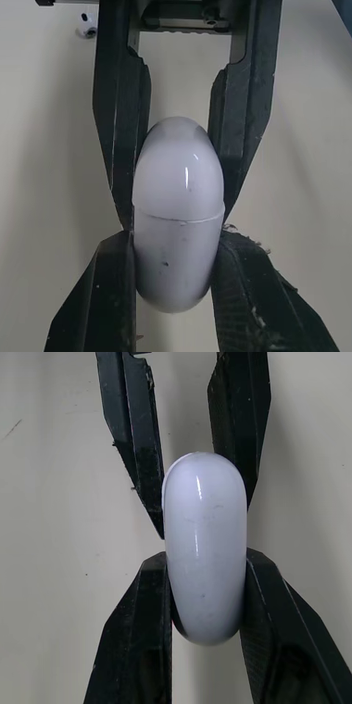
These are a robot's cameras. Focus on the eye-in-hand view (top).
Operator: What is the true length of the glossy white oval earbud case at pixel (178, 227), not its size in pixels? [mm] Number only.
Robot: 45
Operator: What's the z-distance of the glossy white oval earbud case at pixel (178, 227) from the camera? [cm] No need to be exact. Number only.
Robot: 8
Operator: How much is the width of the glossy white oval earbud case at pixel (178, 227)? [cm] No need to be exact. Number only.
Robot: 2
